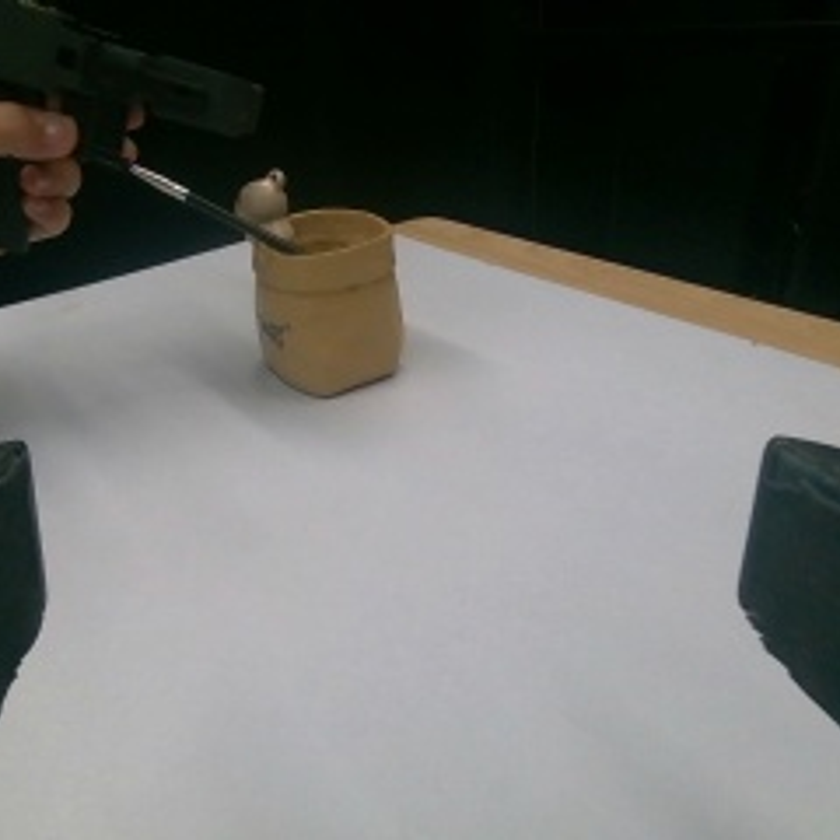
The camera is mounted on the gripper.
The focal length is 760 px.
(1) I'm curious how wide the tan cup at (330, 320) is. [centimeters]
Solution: 7.1 centimeters.
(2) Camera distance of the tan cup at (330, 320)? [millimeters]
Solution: 372 millimeters.
